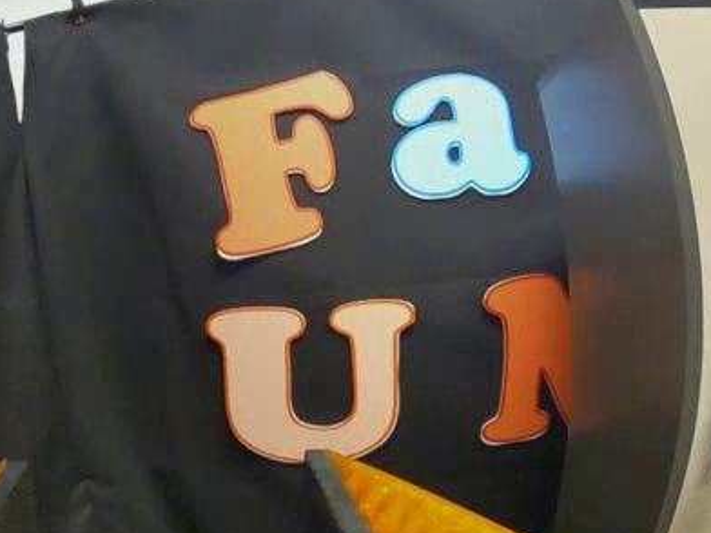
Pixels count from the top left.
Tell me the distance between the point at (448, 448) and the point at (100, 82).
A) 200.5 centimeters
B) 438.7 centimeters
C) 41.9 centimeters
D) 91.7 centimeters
D)
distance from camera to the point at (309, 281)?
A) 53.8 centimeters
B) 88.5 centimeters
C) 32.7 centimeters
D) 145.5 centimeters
B)
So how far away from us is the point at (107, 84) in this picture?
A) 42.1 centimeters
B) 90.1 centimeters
B)
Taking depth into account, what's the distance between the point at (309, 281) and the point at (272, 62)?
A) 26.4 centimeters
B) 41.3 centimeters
B)
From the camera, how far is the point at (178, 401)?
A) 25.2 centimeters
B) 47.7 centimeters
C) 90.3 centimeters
C)
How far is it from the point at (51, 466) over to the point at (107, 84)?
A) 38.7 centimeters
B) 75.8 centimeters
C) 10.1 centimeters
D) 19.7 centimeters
B)
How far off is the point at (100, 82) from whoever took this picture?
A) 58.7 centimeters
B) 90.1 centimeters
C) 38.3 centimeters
B)
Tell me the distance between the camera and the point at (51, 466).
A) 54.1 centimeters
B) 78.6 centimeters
B)
